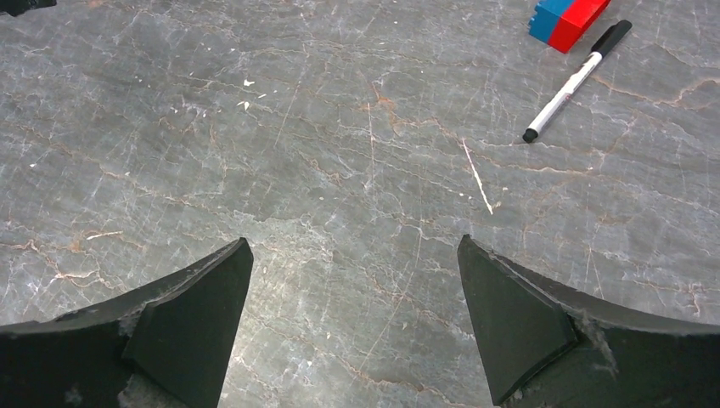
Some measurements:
the depth at point (478, 183)? Report lengths in metres.
Answer: 0.298 metres
i need the depth for point (542, 141)
Report lengths in metres.
Answer: 0.302 metres
nearer the camera? point (475, 155) or point (224, 255)
Answer: point (224, 255)
If you measured straight from point (475, 155) to point (337, 228) with a ruler, what would you get? Report lengths in metres.
Answer: 0.130 metres
Where along the depth axis is point (337, 228), counting from the camera? Report lengths in metres.
Answer: 0.301 metres
